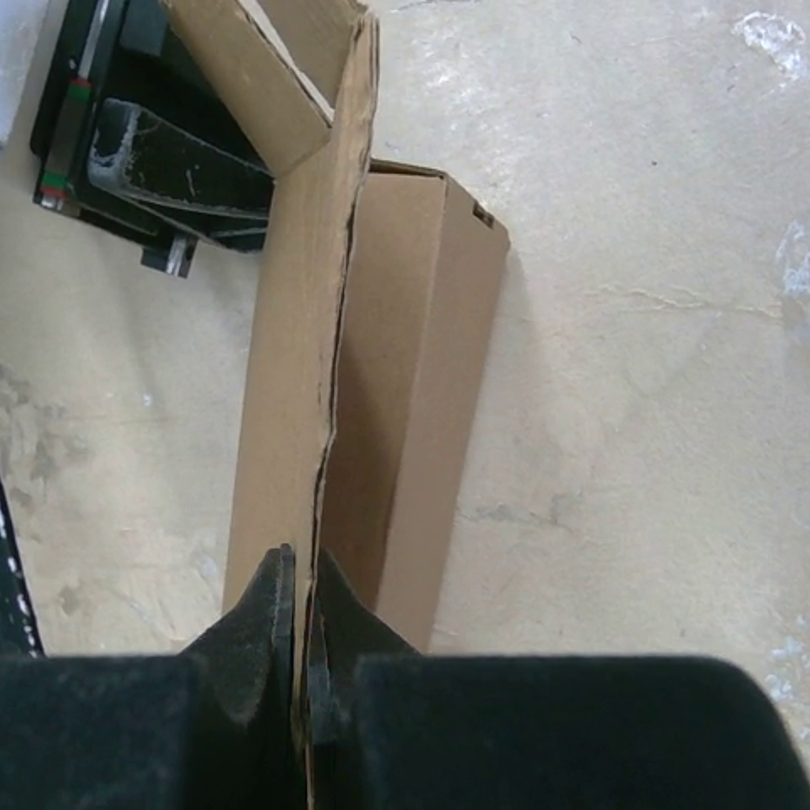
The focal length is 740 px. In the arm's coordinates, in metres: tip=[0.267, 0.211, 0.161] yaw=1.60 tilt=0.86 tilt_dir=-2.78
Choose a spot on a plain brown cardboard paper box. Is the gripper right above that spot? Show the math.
Plain brown cardboard paper box: pixel (353, 493)
Going straight down, the gripper lands at: (385, 503)
Gap right in the picture ≈ -0.010 m
Gap up in the picture ≈ 0.002 m
Picture right, in the arm's axes = (cos(yaw), sin(yaw)) = (cos(1.60), sin(1.60)) = (-0.029, 1.000)
Picture up, in the arm's axes = (-sin(yaw), cos(yaw)) = (-1.000, -0.029)
Move = gap right · picture right + gap up · picture up = -0.010 · (-0.029, 1.000) + 0.002 · (-1.000, -0.029) = (-0.002, -0.010) m
Goal = tip + move = (0.267, 0.211) + (-0.002, -0.010) = (0.265, 0.201) m
Length of the move = √((-0.002)² + (-0.010)²) = 0.010 m
Lined up (within 0.02 m)? 0.010 < 0.02, so yes
